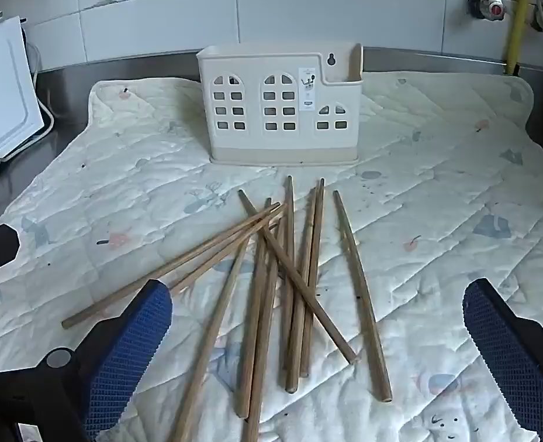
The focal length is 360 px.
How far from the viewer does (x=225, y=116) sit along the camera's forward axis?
0.421 metres

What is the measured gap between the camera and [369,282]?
28.8cm

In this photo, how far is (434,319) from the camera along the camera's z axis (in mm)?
249

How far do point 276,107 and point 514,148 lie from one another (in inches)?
14.17

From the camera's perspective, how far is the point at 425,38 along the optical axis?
471mm

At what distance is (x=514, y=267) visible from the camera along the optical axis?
0.892 ft

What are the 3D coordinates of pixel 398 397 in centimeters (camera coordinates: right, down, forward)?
(7.9, 11.8, 20.5)

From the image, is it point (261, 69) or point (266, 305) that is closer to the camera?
point (266, 305)

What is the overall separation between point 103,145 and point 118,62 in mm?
169

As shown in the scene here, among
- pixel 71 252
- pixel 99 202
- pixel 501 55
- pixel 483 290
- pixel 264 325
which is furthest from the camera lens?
pixel 501 55

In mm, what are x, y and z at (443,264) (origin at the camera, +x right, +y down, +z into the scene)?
(150, 42, 290)

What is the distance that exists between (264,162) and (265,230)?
13.8 cm

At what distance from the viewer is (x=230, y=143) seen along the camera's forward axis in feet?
1.456

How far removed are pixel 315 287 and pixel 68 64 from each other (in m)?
0.675

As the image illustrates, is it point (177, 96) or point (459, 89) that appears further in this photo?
point (177, 96)

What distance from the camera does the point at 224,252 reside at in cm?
32.2

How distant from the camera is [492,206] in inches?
13.46

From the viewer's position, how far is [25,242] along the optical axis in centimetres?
35.3

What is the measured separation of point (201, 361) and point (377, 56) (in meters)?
0.482

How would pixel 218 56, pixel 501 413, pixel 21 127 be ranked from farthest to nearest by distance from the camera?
pixel 21 127 > pixel 218 56 > pixel 501 413

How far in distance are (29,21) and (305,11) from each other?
604 mm

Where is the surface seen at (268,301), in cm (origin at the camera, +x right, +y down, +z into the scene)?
(-0.3, 6.3, 27.7)
